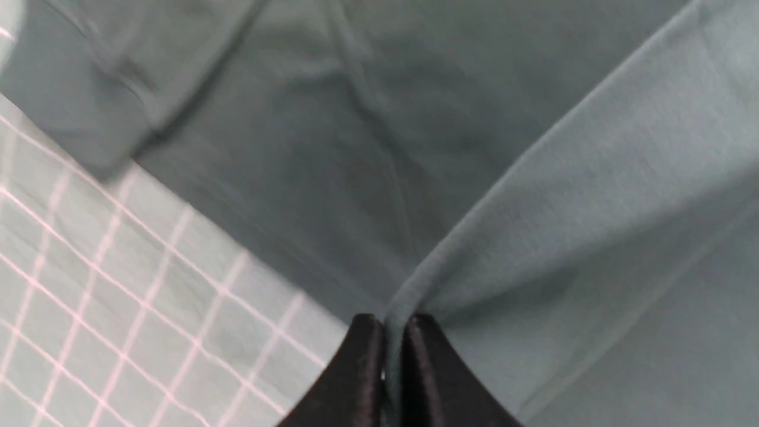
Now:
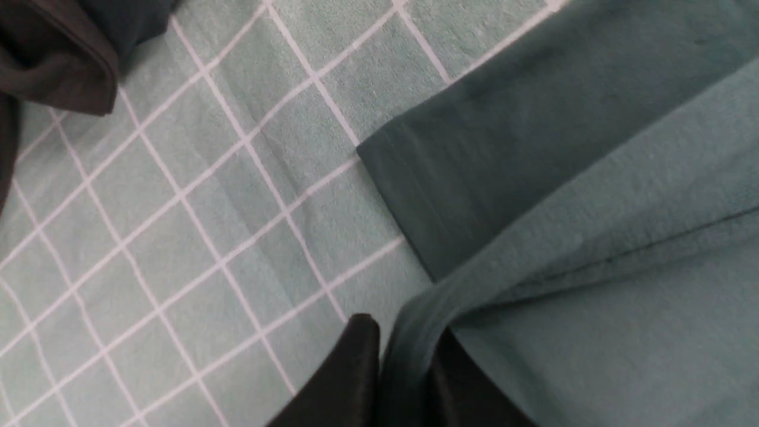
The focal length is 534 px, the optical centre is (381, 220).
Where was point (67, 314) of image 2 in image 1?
out of view
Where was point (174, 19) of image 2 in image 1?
out of view
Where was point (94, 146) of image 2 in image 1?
out of view
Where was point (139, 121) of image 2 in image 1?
out of view
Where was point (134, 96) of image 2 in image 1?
out of view
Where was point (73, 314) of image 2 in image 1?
out of view
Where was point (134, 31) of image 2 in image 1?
out of view
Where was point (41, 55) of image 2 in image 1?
out of view
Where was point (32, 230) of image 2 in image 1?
out of view
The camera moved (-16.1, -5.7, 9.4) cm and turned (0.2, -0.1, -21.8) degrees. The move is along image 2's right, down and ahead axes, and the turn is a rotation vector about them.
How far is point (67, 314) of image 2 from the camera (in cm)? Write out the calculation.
In image 1: out of view, so can't triangulate
Depth by eye ~ 32.2 cm
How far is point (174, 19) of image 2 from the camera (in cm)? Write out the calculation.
In image 1: out of view, so can't triangulate
Depth by eye ~ 26.9 cm
